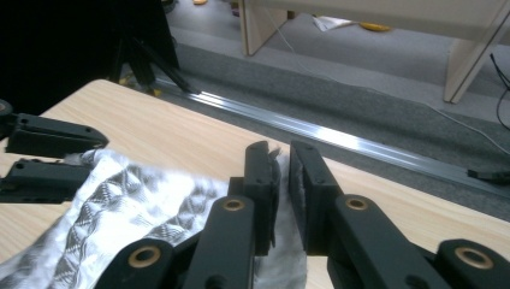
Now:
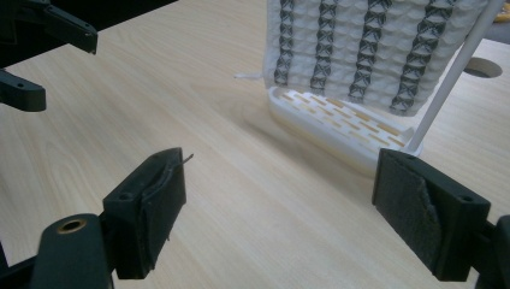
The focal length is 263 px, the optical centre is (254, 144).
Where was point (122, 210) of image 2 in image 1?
on the gripper
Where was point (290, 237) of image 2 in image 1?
out of view
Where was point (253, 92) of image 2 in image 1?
out of view
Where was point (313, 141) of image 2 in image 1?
out of view
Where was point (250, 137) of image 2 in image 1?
out of view
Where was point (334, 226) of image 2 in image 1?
out of view
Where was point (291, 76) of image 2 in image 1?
out of view
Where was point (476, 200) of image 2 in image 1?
on the gripper
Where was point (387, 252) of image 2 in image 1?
out of view
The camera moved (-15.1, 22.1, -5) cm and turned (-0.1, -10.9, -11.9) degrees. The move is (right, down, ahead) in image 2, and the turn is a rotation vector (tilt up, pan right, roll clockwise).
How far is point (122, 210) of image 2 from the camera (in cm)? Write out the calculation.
Match in image 1: it moves with the camera, so can't triangulate
Depth ≈ 6.3 cm
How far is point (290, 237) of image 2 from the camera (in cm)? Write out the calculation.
Match in image 1: out of view, so can't triangulate
Depth ≈ 20.7 cm
